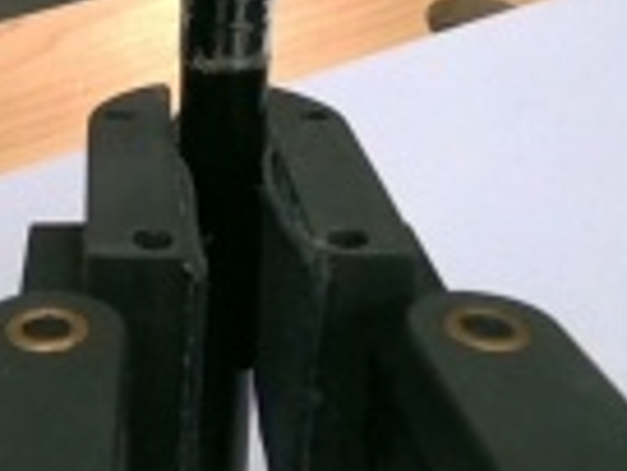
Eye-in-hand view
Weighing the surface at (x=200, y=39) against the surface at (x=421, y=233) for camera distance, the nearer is the surface at (x=200, y=39).
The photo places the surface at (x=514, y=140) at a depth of 14.0 inches.
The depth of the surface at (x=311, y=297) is 3.2 inches.
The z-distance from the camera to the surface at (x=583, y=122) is 14.6 inches.
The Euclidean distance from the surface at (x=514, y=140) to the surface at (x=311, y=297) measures 11.3 inches.
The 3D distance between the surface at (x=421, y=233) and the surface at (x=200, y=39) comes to 9.3 inches.
